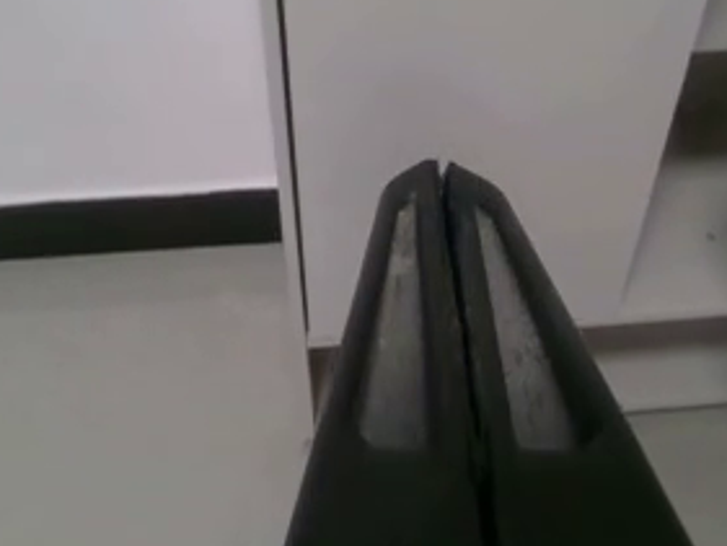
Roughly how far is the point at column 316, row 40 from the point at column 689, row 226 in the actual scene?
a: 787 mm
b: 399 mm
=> b: 399 mm
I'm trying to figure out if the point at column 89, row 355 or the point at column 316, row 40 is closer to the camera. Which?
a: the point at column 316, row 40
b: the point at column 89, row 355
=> a: the point at column 316, row 40
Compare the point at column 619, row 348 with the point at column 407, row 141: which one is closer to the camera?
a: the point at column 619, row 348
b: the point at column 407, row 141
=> b: the point at column 407, row 141
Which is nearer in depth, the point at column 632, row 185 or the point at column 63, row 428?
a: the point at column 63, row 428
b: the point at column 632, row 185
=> b: the point at column 632, row 185
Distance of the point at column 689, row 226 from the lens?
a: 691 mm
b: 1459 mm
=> a: 691 mm
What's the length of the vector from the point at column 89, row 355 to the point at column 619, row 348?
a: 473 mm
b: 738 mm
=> a: 473 mm
